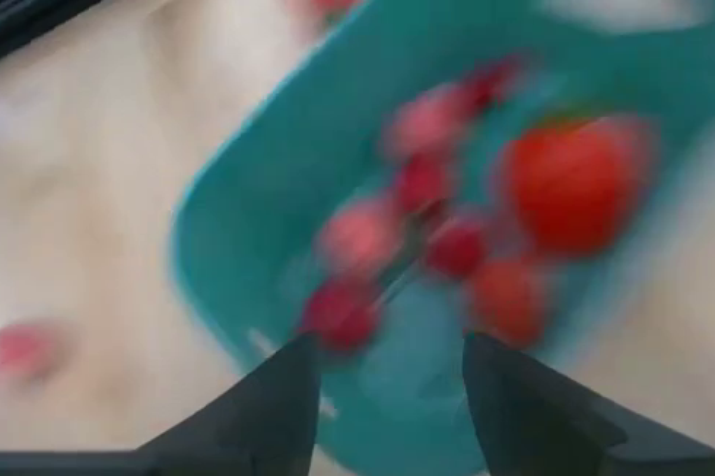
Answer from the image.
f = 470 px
Would going 7.3 cm forward leave the gripper's fingertips short of the fruit at (577, 161)?
(A) Yes
(B) No
(B) No

As seen in the picture, which way should the gripper move horizontally to close the gap between itself and the fruit at (577, 161)?
(A) right
(B) left
(A) right

Is 5 cm of forward travel enough to carry the fingertips beyond the point where they line up with the teal tupperware?
(A) No
(B) Yes
(A) No

Is the teal tupperware horizontally offset to the right of the gripper?
(A) Yes
(B) No
(B) No

